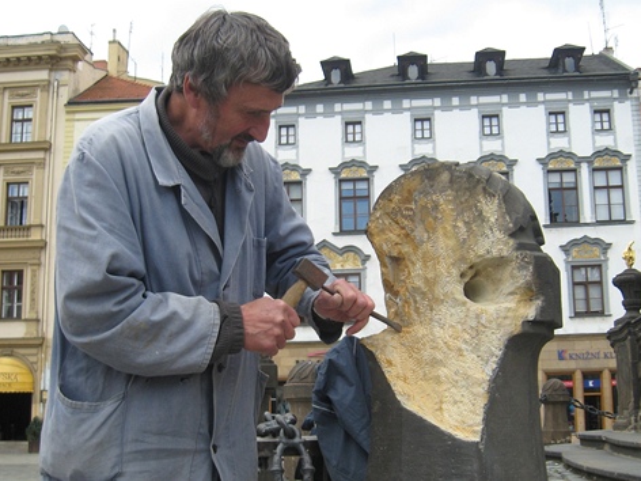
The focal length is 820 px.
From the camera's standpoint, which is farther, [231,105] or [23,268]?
[23,268]

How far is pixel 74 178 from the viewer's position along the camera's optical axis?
1761 millimetres

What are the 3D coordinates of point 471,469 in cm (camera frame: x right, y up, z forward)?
(47, -71, 254)

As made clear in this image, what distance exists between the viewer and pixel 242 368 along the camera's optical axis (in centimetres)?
192

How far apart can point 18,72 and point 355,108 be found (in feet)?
39.6

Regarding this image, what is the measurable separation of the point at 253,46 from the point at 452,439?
1.45 meters

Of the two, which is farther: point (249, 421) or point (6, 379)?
point (6, 379)

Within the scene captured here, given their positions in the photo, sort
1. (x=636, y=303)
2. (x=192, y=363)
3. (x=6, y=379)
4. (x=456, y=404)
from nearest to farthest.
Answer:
1. (x=192, y=363)
2. (x=456, y=404)
3. (x=636, y=303)
4. (x=6, y=379)

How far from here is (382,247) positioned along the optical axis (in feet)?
10.1

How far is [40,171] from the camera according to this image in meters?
29.1

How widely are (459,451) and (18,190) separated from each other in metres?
29.2

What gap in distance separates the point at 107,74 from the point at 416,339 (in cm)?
3252

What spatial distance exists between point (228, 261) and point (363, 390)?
1199 millimetres

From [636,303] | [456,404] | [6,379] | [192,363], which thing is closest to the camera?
[192,363]

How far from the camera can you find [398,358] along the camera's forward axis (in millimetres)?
2832

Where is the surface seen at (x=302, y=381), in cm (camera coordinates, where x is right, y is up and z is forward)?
(-15, -115, 674)

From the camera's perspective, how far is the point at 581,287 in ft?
87.2

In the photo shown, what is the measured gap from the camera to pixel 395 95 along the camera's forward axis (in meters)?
28.9

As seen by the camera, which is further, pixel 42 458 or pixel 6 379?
pixel 6 379

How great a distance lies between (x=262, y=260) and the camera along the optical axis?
214cm

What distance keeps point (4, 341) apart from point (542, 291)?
27384 mm

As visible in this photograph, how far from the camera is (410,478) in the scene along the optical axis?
2.64 m

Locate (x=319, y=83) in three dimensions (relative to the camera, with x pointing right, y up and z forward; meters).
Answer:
(-0.02, 5.70, 29.92)
